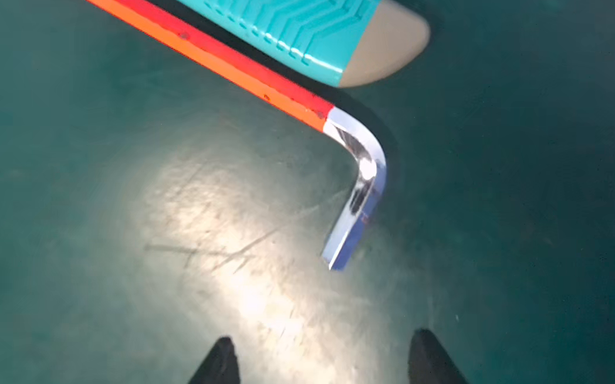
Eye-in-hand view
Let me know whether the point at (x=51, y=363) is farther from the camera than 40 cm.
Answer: nope
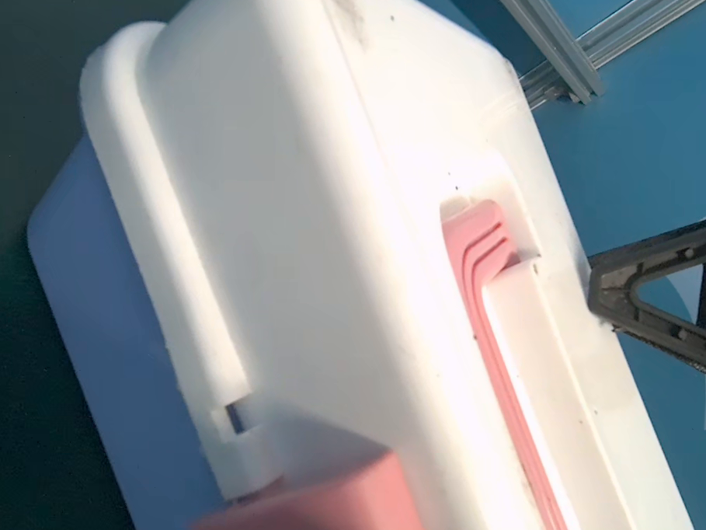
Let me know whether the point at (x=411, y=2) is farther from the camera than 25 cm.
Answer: nope
